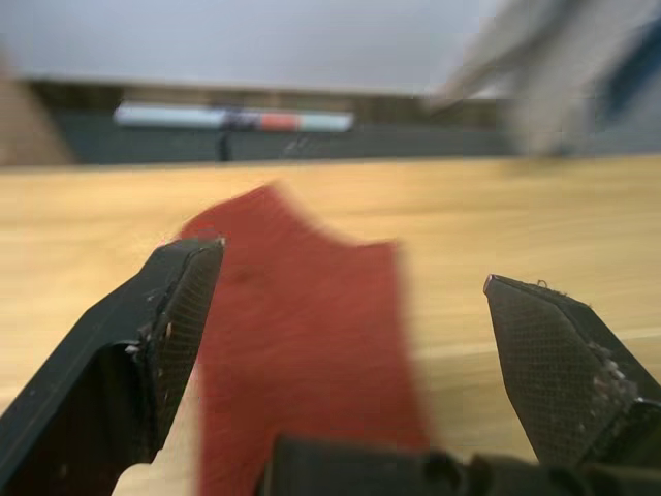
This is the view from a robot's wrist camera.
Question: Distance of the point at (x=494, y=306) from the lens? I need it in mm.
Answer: 101 millimetres

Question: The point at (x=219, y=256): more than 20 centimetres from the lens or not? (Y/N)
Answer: N

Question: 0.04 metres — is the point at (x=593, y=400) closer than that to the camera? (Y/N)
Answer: N

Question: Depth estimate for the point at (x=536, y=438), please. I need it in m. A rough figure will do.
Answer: 0.08 metres

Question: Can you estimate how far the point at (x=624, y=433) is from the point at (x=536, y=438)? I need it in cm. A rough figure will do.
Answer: 2 centimetres

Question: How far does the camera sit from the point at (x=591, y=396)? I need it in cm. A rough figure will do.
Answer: 7 centimetres

